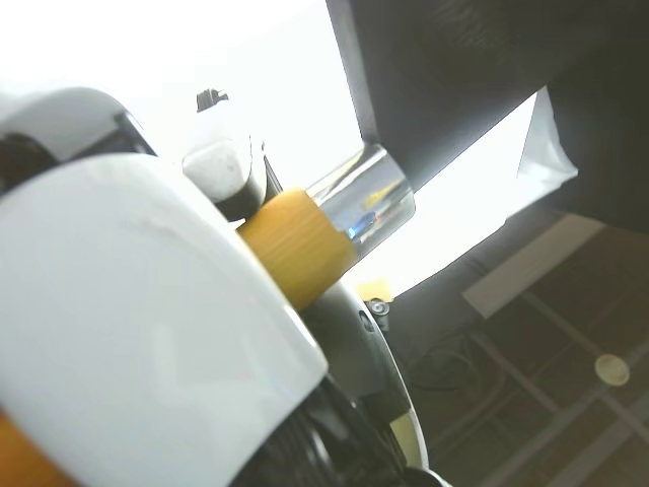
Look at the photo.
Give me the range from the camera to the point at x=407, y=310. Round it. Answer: Approximately 215 cm.
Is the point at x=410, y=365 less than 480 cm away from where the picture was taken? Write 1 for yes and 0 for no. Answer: 1
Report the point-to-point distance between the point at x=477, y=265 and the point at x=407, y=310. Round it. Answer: Approximately 53 cm.
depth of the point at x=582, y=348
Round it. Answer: Approximately 203 cm.
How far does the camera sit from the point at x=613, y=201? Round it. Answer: Approximately 79 cm.
